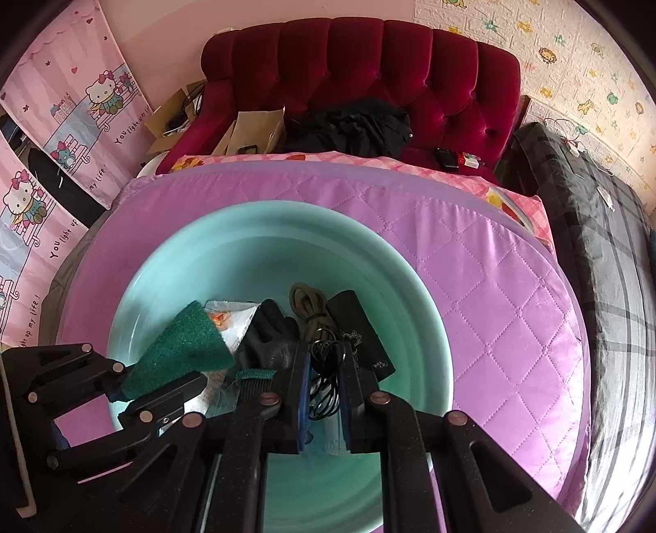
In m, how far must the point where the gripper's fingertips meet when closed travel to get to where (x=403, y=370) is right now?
0.07

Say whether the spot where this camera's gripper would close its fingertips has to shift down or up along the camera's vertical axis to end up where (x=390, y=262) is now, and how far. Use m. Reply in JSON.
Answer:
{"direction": "up", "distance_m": 0.051}

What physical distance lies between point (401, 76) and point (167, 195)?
823 millimetres

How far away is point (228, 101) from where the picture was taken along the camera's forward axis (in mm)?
763

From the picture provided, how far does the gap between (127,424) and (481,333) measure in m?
0.29

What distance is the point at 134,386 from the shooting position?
0.10 meters

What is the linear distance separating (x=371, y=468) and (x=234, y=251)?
210 mm

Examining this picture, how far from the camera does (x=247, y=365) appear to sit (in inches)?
6.98

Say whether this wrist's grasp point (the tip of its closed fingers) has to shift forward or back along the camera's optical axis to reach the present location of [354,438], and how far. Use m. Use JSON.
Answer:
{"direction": "back", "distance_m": 0.063}

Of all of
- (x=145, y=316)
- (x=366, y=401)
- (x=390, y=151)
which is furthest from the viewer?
(x=390, y=151)

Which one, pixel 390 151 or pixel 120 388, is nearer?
pixel 120 388

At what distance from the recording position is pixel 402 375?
6.56 inches

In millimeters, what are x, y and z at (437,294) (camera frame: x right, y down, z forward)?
(118, 11, 242)

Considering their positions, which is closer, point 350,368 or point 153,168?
point 350,368

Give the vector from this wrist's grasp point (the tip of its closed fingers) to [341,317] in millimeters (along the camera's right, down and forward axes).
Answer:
(13, -10, 67)

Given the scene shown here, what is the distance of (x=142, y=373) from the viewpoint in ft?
0.32

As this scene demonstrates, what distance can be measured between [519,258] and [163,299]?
1.295ft

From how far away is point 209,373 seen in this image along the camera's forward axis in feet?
0.57

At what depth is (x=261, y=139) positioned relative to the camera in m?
0.79

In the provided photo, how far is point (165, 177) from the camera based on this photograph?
0.34 m

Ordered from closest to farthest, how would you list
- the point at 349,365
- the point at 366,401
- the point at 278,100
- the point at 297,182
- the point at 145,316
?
the point at 366,401
the point at 349,365
the point at 145,316
the point at 297,182
the point at 278,100

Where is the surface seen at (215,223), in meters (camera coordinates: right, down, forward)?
(-0.090, -0.051, 0.193)

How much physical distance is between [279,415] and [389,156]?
0.78m

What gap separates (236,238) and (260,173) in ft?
0.55

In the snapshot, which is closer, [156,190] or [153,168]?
[156,190]

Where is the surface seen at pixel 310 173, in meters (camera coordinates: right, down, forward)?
(-0.018, -0.149, 0.316)

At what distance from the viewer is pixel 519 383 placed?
190mm
